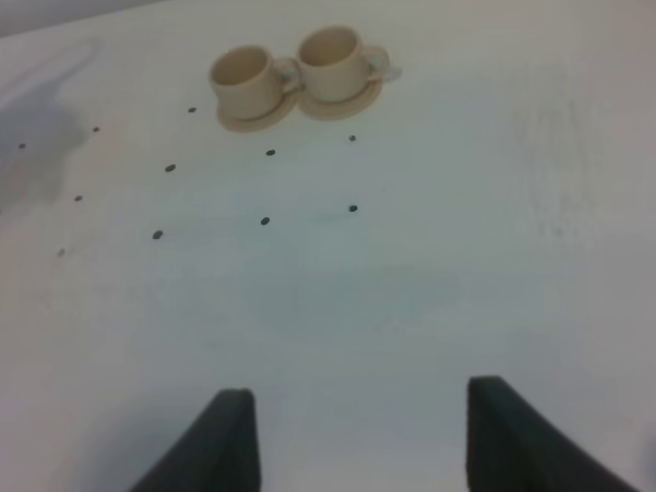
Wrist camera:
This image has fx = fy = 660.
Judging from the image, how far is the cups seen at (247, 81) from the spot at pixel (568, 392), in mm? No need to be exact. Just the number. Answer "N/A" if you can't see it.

297

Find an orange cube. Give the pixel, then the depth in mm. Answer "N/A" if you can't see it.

N/A

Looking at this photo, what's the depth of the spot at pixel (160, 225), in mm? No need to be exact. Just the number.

477

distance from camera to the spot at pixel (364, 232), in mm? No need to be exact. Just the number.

427

